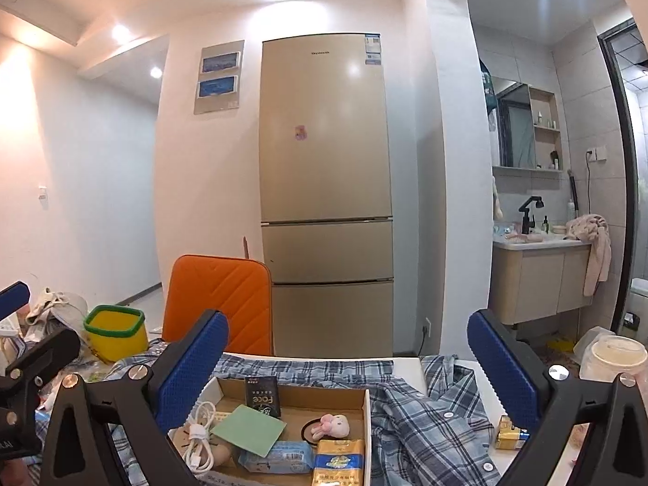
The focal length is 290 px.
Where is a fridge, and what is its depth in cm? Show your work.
Position in the image: (327, 216)
Edges: (260, 199), (390, 194)
Size in the image = √((390 - 260)² + (199 - 194)²) = 130 px
Physical size ≈ 51.2 cm
Distance = focal length · physical size / size in the image = 290 · 51.2 / 130 = 114.2 cm
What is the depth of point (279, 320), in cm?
113.3
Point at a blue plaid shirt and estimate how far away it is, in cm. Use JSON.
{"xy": [431, 456], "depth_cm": 22.7}
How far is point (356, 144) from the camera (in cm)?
108.8
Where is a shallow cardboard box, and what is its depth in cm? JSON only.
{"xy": [303, 404], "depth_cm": 36.6}
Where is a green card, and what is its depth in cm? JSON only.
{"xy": [249, 429], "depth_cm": 27.0}
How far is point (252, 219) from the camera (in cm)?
159.6
